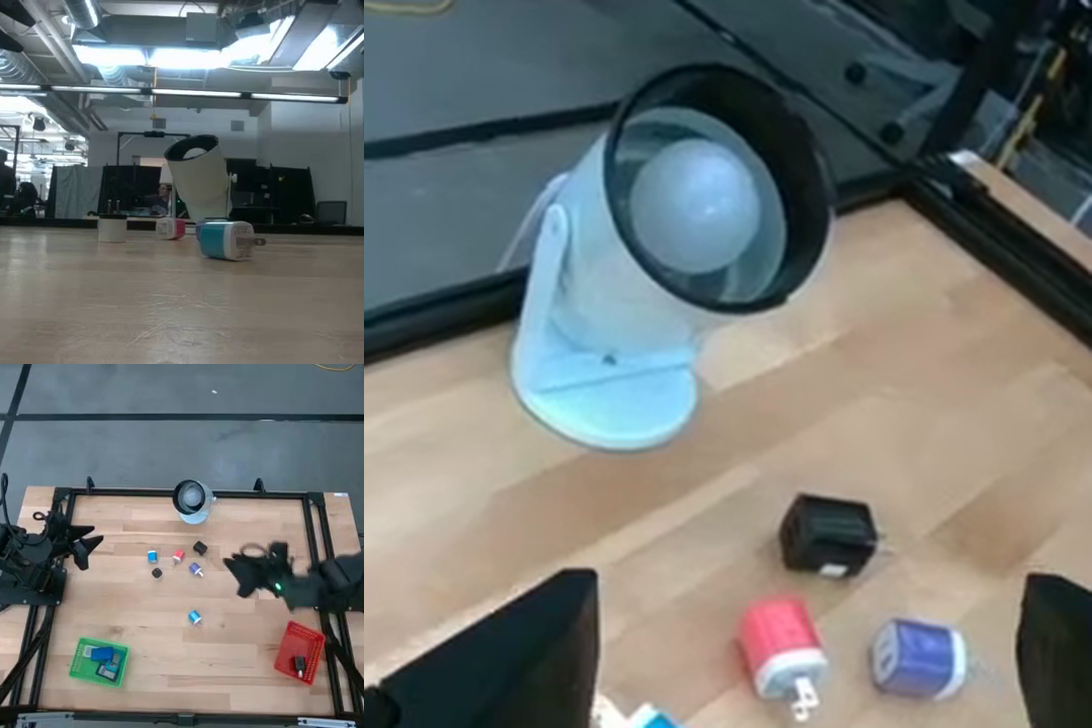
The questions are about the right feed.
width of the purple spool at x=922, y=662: 0.044 meters.
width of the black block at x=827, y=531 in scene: 0.049 meters.
